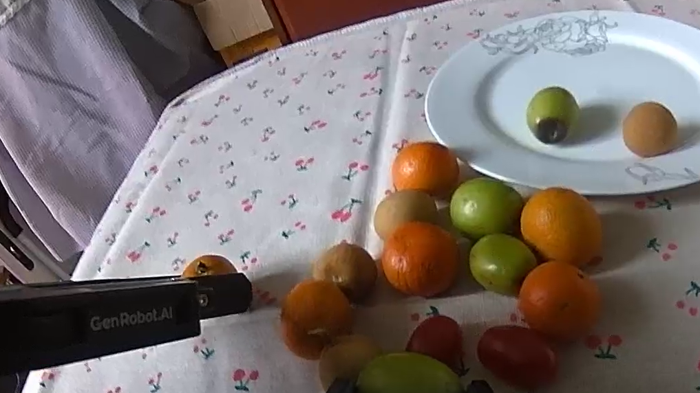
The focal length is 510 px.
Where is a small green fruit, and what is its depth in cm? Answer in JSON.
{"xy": [553, 108], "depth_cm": 24.1}
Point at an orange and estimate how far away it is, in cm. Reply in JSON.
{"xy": [561, 226], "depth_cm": 19.0}
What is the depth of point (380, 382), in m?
0.135
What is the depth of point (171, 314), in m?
0.150
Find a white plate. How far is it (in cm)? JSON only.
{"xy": [614, 58], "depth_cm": 29.6}
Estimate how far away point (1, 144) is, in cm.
53.3
